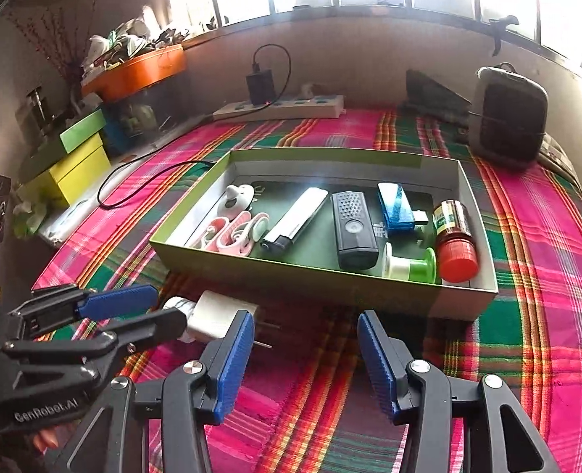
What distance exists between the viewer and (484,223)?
19.2 cm

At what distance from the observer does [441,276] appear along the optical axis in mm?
152

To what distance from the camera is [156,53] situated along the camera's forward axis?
0.41 metres

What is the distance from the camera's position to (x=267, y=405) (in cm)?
12.2

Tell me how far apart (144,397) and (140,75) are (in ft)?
1.95

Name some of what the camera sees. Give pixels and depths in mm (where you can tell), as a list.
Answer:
- green open box [305,276]: 148 mm
- white wall charger [221,312]: 148 mm
- red-capped jar [454,239]: 148 mm
- grey heater [509,112]

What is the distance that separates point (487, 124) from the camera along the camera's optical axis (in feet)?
0.80

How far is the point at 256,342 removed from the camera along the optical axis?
150 millimetres

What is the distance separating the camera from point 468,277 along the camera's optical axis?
14.1cm

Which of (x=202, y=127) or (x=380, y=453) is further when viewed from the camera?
(x=202, y=127)

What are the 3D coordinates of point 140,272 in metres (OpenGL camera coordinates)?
(-0.143, -0.031, -0.214)

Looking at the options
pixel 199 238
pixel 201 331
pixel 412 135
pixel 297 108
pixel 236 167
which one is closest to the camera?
pixel 201 331

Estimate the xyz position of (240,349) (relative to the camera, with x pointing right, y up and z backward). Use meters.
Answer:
(-0.020, -0.044, -0.093)

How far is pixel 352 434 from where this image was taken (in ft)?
0.34

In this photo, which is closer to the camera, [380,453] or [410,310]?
[380,453]

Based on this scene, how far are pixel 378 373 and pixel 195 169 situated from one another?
0.34 metres

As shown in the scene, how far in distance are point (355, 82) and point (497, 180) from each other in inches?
13.65

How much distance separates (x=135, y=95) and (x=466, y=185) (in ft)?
2.08
